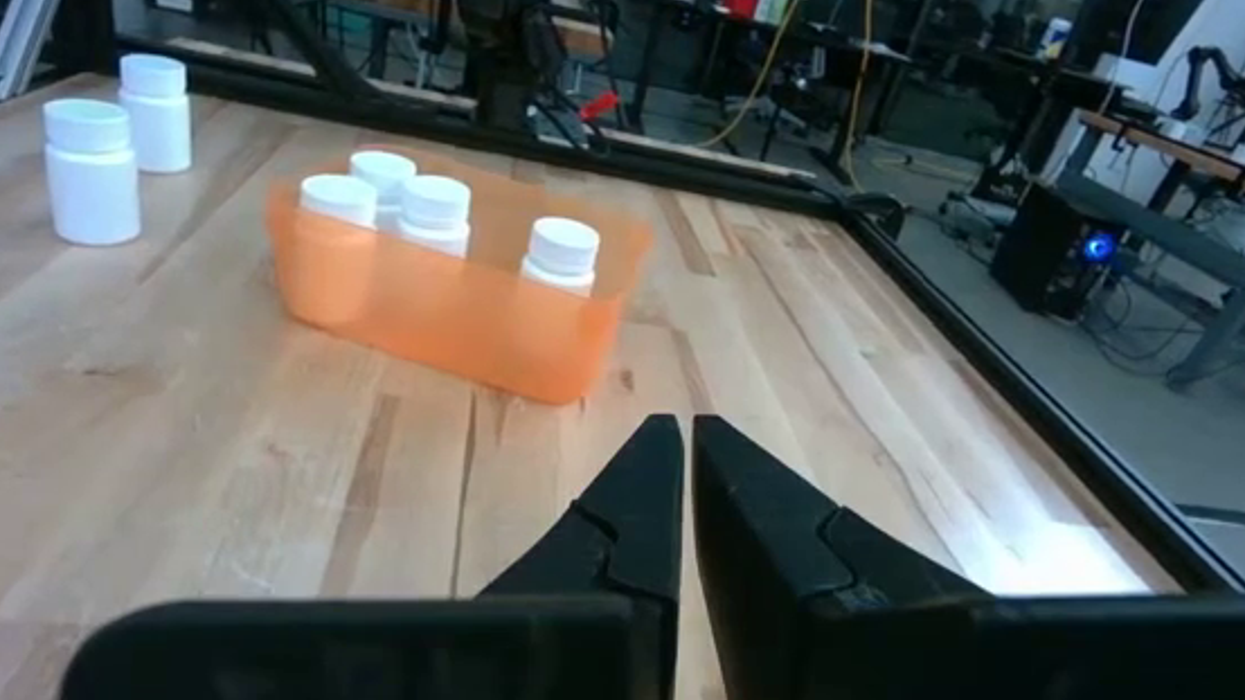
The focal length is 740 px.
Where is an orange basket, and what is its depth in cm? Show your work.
Position in the image: (442, 309)
Opposite edges: (267, 209), (617, 318)
Size in the image = √((617 − 267)² + (318 − 209)²) = 367 px
Actual size ≈ 17.8 cm
Depth = focal length × actual size / size in the image = 740 × 17.8 / 367 = 35.9 cm
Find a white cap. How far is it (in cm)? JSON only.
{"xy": [86, 122], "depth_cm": 36.8}
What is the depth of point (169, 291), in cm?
37.9
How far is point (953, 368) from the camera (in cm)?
52.8
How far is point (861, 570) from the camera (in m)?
0.062
